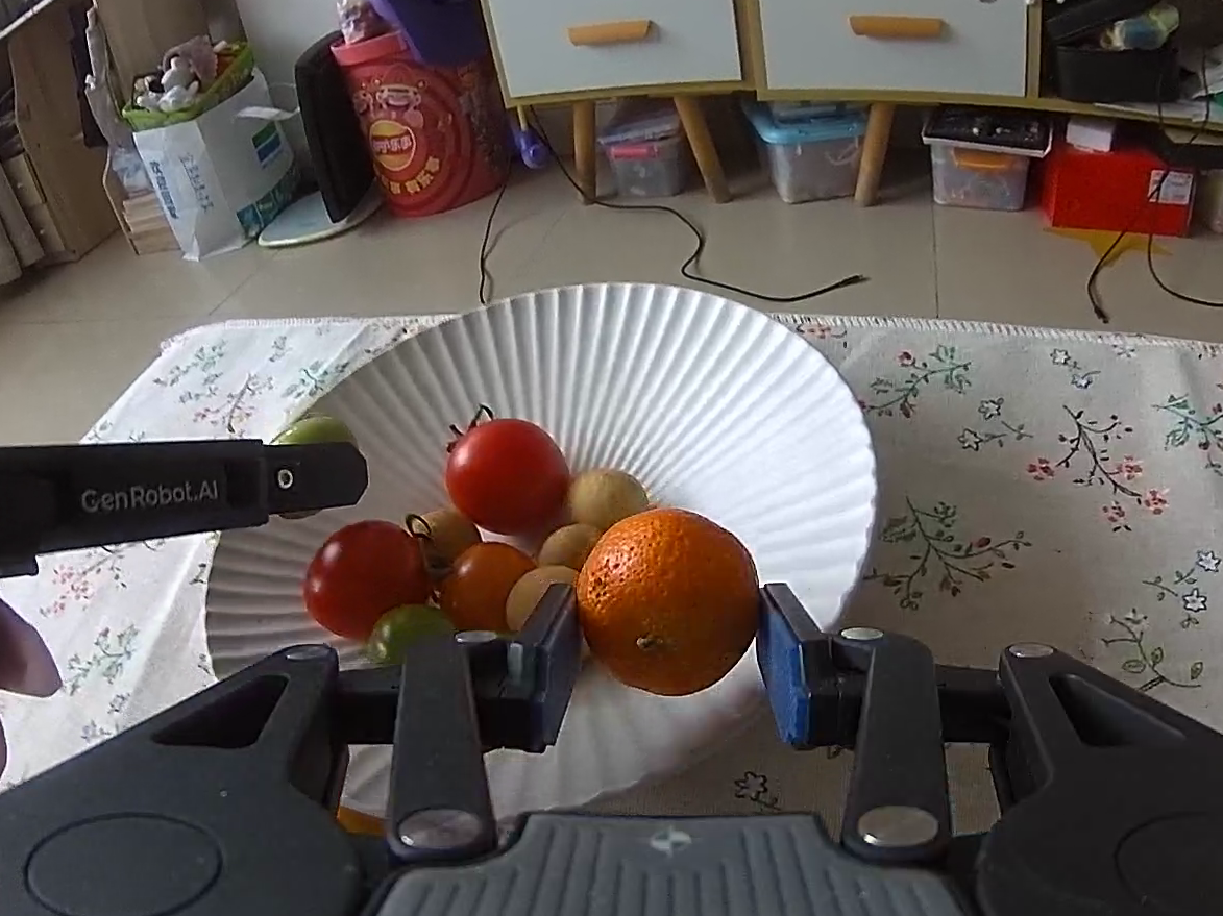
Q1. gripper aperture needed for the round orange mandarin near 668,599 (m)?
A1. 0.033 meters

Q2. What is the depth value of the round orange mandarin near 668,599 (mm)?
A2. 128 millimeters

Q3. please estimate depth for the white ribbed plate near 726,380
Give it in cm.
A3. 26.4 centimeters

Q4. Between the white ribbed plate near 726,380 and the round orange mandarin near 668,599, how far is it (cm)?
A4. 14.4 centimeters

